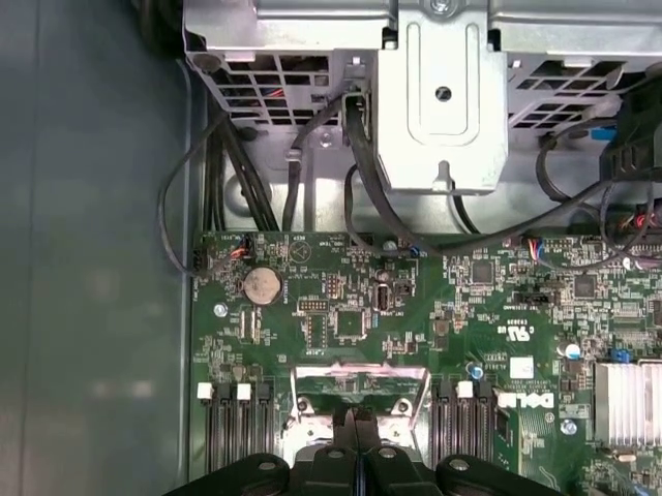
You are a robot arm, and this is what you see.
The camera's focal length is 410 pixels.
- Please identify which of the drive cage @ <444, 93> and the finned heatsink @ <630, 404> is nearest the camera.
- The drive cage.
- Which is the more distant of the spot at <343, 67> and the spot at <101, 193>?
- The spot at <343, 67>.
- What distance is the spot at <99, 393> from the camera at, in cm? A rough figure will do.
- Approx. 14 centimetres.
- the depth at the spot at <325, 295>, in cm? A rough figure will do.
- Approx. 23 centimetres.
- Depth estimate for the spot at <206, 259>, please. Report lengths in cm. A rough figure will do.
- Approx. 23 centimetres.
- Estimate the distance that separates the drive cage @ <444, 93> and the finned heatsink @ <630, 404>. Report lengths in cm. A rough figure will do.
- Approx. 20 centimetres.
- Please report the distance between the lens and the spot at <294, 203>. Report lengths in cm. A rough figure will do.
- Approx. 25 centimetres.
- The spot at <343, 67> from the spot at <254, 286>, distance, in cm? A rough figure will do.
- Approx. 12 centimetres.
